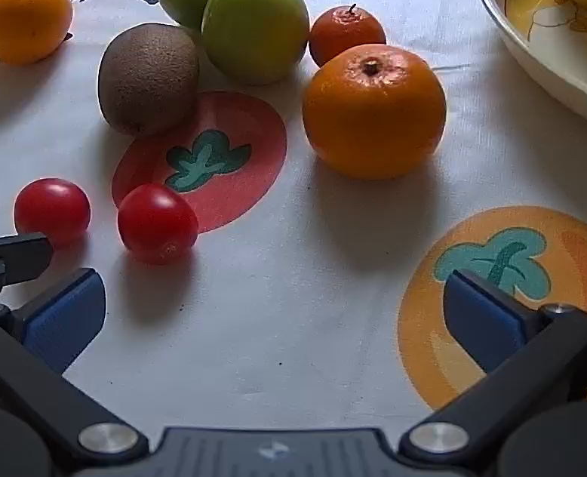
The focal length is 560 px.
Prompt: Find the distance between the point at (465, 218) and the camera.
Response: 219 mm

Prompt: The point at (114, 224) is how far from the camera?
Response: 236 mm

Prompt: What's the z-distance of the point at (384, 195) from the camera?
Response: 229 mm

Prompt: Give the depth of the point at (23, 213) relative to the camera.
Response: 218 mm

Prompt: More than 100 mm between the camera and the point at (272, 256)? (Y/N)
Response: Y

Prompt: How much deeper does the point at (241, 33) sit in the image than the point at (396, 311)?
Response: 41 mm

